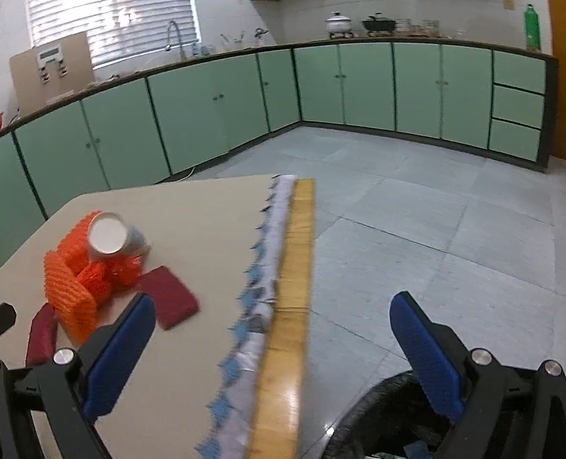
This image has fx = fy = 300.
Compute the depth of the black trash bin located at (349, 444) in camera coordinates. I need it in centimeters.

33.1 cm

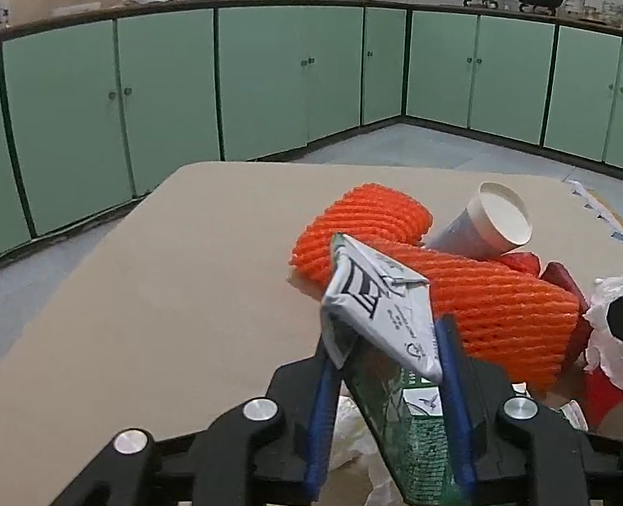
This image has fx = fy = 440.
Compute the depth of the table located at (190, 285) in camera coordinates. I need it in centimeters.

33.1 cm

